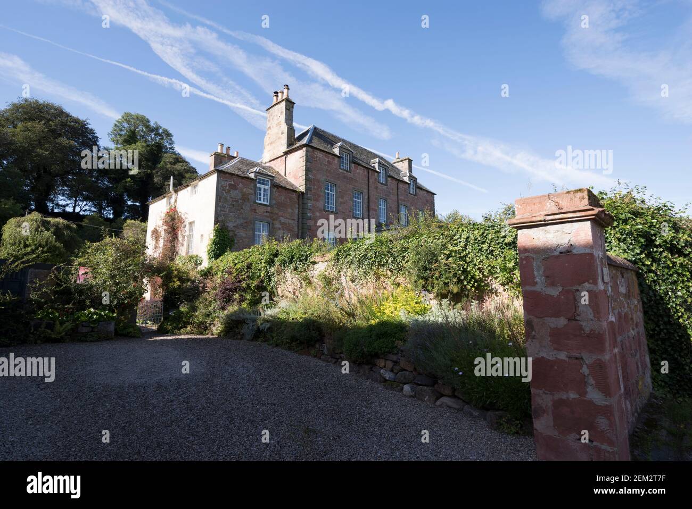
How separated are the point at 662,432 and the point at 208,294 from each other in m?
11.0

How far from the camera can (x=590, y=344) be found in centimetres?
239

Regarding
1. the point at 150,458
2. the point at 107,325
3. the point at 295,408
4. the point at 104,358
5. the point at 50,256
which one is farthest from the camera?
the point at 50,256

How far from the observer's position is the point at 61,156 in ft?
87.0

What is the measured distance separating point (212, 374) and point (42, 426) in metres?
2.27

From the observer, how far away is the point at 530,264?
268 centimetres

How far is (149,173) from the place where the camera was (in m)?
30.7

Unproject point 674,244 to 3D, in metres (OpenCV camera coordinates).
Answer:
(4.80, -0.14, 4.80)

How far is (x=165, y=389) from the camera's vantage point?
4754mm

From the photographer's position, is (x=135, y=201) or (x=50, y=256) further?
(x=135, y=201)

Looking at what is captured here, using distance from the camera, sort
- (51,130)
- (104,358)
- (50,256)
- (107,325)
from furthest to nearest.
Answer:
(51,130) > (50,256) > (107,325) > (104,358)

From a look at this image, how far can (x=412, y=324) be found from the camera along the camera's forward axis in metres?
5.36

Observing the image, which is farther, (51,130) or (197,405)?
(51,130)

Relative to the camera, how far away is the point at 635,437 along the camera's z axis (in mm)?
2967

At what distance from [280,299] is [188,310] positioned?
353 cm

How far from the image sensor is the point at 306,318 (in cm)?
730

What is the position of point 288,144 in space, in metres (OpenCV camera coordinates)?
(-3.32, -6.31, 18.89)

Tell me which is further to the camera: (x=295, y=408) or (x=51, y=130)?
(x=51, y=130)

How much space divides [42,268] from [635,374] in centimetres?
1196

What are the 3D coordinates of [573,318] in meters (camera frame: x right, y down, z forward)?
(1.70, 0.48, 2.46)

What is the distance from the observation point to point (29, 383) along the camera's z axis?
4992mm

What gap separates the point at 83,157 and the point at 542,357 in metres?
35.7

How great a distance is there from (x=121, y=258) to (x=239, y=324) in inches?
169
